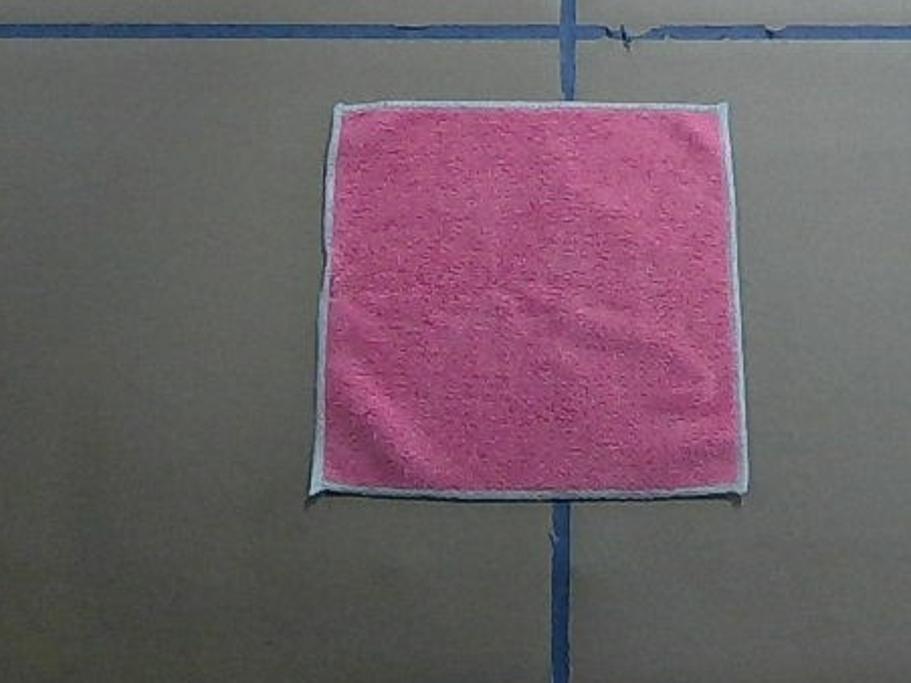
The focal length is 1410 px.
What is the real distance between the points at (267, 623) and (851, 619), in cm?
31.8
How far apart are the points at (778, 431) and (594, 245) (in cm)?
15.3
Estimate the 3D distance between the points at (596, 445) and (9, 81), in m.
0.435
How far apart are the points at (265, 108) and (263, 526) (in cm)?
25.7
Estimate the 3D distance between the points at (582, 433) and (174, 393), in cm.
23.8
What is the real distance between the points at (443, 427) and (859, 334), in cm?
24.8
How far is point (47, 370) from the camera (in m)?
0.819
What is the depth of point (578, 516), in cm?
79.2
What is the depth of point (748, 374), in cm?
82.1
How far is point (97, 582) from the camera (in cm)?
77.5
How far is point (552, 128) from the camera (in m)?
0.866
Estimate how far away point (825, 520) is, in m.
0.791
